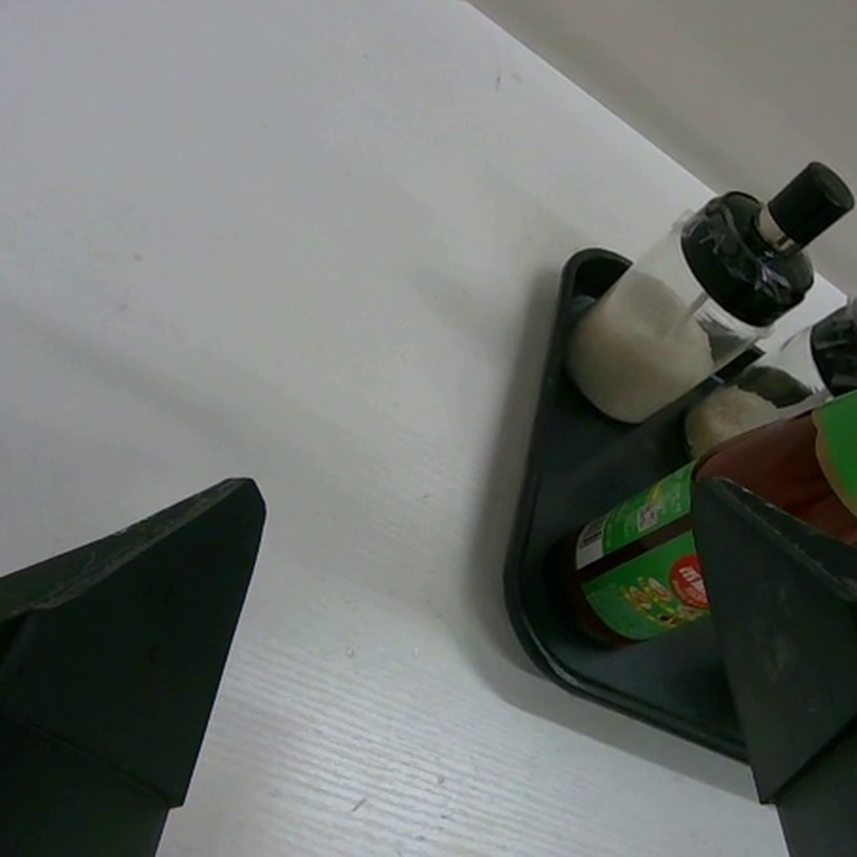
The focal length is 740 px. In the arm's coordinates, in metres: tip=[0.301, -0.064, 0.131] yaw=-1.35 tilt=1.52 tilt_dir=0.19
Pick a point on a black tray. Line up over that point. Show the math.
Black tray: at (589, 460)
Going straight down, the gripper lands at: (273, 656)
Gap right in the image ≈ 0.130 m
Gap up in the image ≈ 0.114 m
Image right, in the arm's axes = (cos(yaw), sin(yaw)) = (cos(-1.35), sin(-1.35)) = (0.219, -0.976)
Image up, in the arm's axes = (-sin(yaw), cos(yaw)) = (0.976, 0.219)
Move = gap right × image right + gap up × image up = 0.130 × (0.219, -0.976) + 0.114 × (0.976, 0.219) = (0.140, -0.102) m
Goal = tip + move = (0.301, -0.064) + (0.140, -0.102) = (0.441, -0.166) m
Length of the move = √(0.140² + (-0.102)²) = 0.173 m
Lined up already (within 0.02 m)? 0.173 ≥ 0.02, so no
